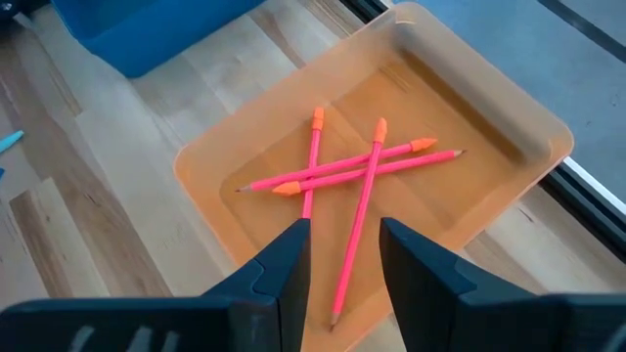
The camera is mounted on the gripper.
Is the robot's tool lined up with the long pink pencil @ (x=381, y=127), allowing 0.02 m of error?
No
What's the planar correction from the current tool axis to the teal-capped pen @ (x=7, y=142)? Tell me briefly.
You'd move 0.336 m to the left and 0.025 m down.
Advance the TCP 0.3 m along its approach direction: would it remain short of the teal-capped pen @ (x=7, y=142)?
No
